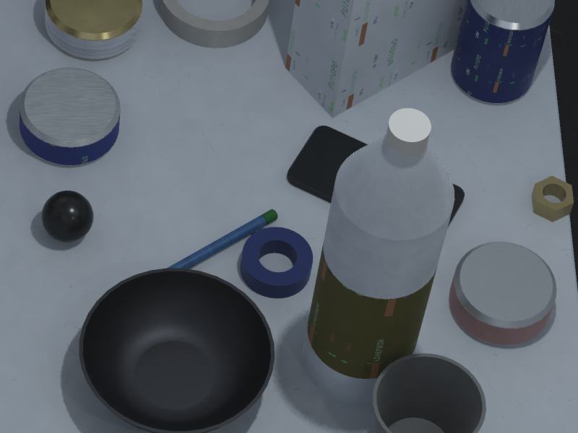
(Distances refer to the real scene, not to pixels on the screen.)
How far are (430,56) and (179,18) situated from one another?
226 millimetres

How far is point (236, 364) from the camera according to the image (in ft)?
5.942

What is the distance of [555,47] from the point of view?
329.0cm

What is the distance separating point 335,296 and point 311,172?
243 millimetres

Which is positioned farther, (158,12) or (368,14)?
(158,12)

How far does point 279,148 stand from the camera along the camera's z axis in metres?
1.954

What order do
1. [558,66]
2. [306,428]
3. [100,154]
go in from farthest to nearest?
[558,66] → [100,154] → [306,428]

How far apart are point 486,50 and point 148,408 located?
0.437m

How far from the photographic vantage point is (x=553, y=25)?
3.313 m

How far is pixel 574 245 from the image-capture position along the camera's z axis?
10.130 ft

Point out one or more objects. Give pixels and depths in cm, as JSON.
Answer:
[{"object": "ball", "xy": [67, 216], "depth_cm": 184.4}]

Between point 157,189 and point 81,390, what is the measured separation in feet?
0.683

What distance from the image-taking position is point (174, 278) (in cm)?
182.1

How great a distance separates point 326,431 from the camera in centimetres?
179.6

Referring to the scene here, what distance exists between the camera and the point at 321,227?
1909 mm

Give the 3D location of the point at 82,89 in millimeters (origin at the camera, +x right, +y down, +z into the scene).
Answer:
(-175, -108, 1925)

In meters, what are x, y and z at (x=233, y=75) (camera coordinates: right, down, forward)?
(-0.049, -0.124, 1.995)

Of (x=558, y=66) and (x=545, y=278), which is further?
(x=558, y=66)
